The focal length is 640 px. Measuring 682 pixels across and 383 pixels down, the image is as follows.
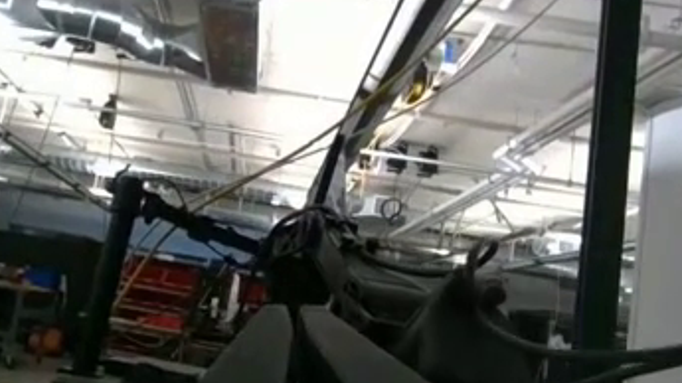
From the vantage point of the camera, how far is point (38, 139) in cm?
512.8

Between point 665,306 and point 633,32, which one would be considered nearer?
point 633,32

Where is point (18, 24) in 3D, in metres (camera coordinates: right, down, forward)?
(-1.789, -0.937, 3.368)

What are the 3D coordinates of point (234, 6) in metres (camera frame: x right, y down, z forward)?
(-0.543, -0.928, 3.220)

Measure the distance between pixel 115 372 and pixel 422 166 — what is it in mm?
4240

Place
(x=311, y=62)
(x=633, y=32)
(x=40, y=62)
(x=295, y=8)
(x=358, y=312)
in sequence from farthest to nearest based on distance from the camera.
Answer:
(x=40, y=62)
(x=311, y=62)
(x=295, y=8)
(x=633, y=32)
(x=358, y=312)

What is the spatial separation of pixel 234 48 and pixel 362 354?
364.9 centimetres

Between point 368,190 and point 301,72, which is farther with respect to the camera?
point 368,190

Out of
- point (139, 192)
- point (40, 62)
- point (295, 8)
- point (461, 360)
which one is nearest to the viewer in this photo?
point (461, 360)

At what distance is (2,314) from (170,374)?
14.943 feet

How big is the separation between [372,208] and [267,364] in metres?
5.259

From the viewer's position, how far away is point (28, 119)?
509.3cm

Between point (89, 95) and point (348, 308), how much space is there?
509.2cm

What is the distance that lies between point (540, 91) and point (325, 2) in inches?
60.99

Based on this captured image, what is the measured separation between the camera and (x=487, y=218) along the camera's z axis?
5516 millimetres

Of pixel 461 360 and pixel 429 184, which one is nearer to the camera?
pixel 461 360

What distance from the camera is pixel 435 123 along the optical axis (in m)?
4.826

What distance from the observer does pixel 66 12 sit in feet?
10.996

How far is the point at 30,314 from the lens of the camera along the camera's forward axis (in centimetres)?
506.0

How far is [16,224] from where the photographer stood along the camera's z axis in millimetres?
5105

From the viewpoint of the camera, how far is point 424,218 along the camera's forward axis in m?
5.368

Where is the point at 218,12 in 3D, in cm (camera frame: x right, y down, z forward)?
(-63.3, -91.5, 326.6)

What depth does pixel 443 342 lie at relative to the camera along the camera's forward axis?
0.349 meters
